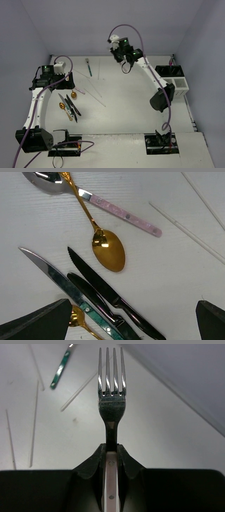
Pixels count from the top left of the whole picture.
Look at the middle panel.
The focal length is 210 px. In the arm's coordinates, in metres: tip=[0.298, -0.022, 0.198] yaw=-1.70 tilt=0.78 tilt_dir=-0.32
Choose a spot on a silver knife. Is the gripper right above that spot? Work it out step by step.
Silver knife: pixel (53, 277)
Going straight down, the gripper lands at: (115, 276)
Offset right in the image: about -0.092 m
Offset up in the image: about 0.001 m
Image right, in the arm's axes = (cos(yaw), sin(yaw)) = (cos(-1.70), sin(-1.70)) = (-0.129, -0.992)
Image up, in the arm's axes = (-sin(yaw), cos(yaw)) = (0.992, -0.129)
Move = offset right * image right + offset up * image up = -0.092 * (-0.129, -0.992) + 0.001 * (0.992, -0.129) = (0.013, 0.091) m
New position = tip + move = (0.298, -0.022) + (0.013, 0.091) = (0.311, 0.069) m
Length of the move = sqrt(0.013^2 + 0.091^2) = 0.092 m
Lined up (within 0.02 m)? 0.092 >= 0.02, so no
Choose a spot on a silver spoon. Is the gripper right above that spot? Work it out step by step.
Silver spoon: pixel (42, 173)
Going straight down, the gripper lands at: (115, 276)
Offset right in the image: about -0.095 m
Offset up in the image: about 0.138 m
Image right, in the arm's axes = (cos(yaw), sin(yaw)) = (cos(-1.70), sin(-1.70)) = (-0.129, -0.992)
Image up, in the arm's axes = (-sin(yaw), cos(yaw)) = (0.992, -0.129)
Move = offset right * image right + offset up * image up = -0.095 * (-0.129, -0.992) + 0.138 * (0.992, -0.129) = (0.149, 0.076) m
New position = tip + move = (0.298, -0.022) + (0.149, 0.076) = (0.447, 0.054) m
Length of the move = sqrt(0.149^2 + 0.076^2) = 0.167 m
Lined up (within 0.02 m)? 0.167 >= 0.02, so no
